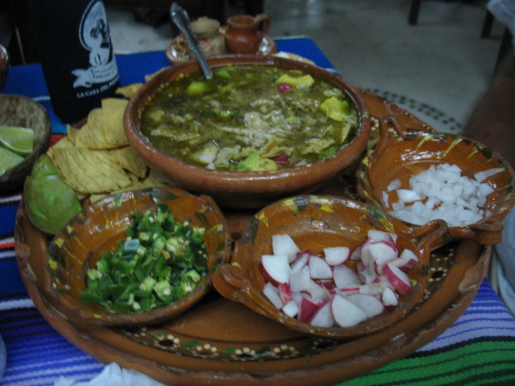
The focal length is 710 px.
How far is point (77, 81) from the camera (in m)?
0.64
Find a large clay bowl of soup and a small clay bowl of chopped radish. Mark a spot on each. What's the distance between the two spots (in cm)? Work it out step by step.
Large clay bowl of soup: at (247, 128), depth ≈ 58.4 cm
Small clay bowl of chopped radish: at (328, 265), depth ≈ 48.2 cm
Offset in the image plane ≈ 11.7 cm
Depth offset = 58.4 − 48.2 = 10.2 cm
Straight-line distance = √(offset in the image plane² + depth offset²) = √(11.7² + 10.2²) = 15.5 cm
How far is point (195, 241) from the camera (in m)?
0.49
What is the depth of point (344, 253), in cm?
48.6
